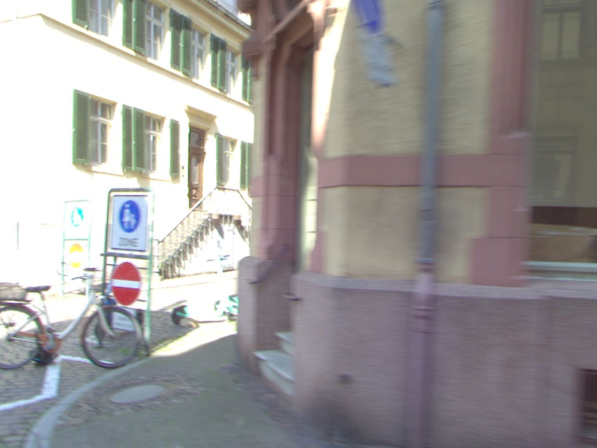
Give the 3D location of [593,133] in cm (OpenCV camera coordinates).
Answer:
(431, -127, 713)

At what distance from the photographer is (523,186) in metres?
3.17

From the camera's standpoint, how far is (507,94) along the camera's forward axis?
3.20 meters

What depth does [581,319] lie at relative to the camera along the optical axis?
2918 millimetres

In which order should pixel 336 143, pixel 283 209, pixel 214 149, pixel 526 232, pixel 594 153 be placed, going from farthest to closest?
1. pixel 214 149
2. pixel 594 153
3. pixel 283 209
4. pixel 336 143
5. pixel 526 232

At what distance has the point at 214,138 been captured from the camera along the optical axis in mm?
18692

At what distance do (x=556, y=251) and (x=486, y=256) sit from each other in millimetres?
1126

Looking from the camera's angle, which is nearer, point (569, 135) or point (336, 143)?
point (336, 143)

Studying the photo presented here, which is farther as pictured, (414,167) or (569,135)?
(569,135)

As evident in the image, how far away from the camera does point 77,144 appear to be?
13142 millimetres

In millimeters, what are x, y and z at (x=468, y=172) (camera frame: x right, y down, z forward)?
(1125, -326, 3241)

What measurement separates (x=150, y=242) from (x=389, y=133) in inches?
164

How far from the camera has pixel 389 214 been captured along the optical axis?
3.38m

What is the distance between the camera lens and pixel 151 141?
16.0 meters

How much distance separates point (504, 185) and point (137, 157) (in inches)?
531

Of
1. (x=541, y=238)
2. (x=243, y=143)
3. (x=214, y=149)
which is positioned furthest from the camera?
(x=243, y=143)

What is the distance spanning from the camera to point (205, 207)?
18459 mm

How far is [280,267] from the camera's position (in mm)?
4994

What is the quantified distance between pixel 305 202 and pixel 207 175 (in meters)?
13.9

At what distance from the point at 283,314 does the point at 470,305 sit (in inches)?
91.3

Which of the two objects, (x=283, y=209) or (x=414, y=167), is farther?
(x=283, y=209)

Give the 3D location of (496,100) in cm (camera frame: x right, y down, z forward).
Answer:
(128, -77, 319)

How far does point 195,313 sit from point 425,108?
6355 mm
